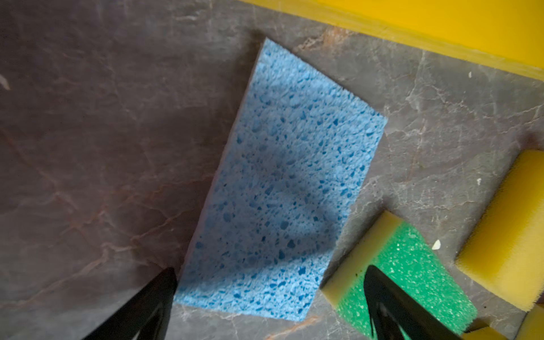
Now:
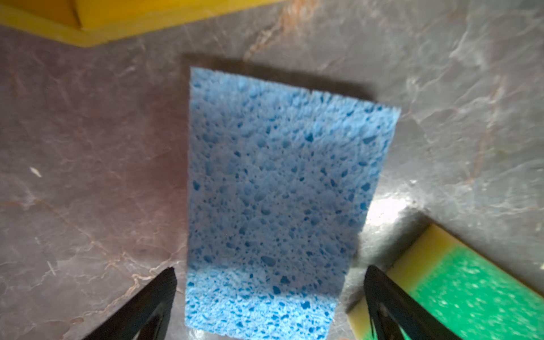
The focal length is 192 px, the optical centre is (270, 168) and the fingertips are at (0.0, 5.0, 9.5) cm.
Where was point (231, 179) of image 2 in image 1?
[272, 140]
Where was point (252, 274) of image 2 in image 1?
[265, 237]
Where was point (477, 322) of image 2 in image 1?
[410, 277]
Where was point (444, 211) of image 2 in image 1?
[392, 202]
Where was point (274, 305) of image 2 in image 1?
[275, 271]
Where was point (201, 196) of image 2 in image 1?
[240, 150]
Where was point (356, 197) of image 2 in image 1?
[355, 174]
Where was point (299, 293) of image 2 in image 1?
[299, 258]
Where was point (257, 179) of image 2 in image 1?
[292, 145]
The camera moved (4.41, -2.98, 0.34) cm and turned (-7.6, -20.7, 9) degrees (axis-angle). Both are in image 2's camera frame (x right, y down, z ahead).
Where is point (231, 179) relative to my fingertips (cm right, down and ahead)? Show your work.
Match in image 1: (272, 140)
Lens distortion: small
Without the rotation = (272, 140) rotated by (7.6, 20.7, -9) degrees = (339, 104)
Shift in x = 339 - 231 = 108 px
Pixels from centre = 339 - 270 = 69 px
Depth = (focal length × move right - pixels from centre × move ahead) / shift = (192 × 4.41 - 69 × 0.34) / 108 = (846.72 - 23.46) / 108 = 823.26 / 108 = 7.6 cm
Right of the camera = (x - centre x) × depth / focal length = (231 - 270) × 7.6 / 192 = -1.5 cm
Down from the camera = (y - centre y) × depth / focal length = (179 - 168) × 7.6 / 192 = 0.4 cm
Offset = (right, down, depth) - fingertips = (-1.5, 0.4, 7.6) - (0.0, 5.0, 9.5) = (-1.5, -4.6, -1.9) cm
Would the fingertips close on that exact spot? no
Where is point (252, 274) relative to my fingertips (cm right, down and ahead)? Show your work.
Match in image 1: (265, 237)
Lens distortion: small
Without the rotation = (265, 237) rotated by (7.6, 20.7, -9) degrees = (345, 207)
Shift in x = 345 - 252 = 93 px
Pixels from centre = 345 - 270 = 75 px
Depth = (focal length × move right - pixels from centre × move ahead) / shift = (192 × 4.41 - 75 × 0.34) / 93 = (846.72 - 25.5) / 93 = 821.22 / 93 = 8.8 cm
Right of the camera ≈ -0.8 cm
Down from the camera ≈ 4.6 cm
Offset = (right, down, depth) - fingertips = (-0.8, 4.6, 8.8) - (0.0, 5.0, 9.5) = (-0.8, -0.4, -0.7) cm
Would the fingertips close on that exact spot? yes
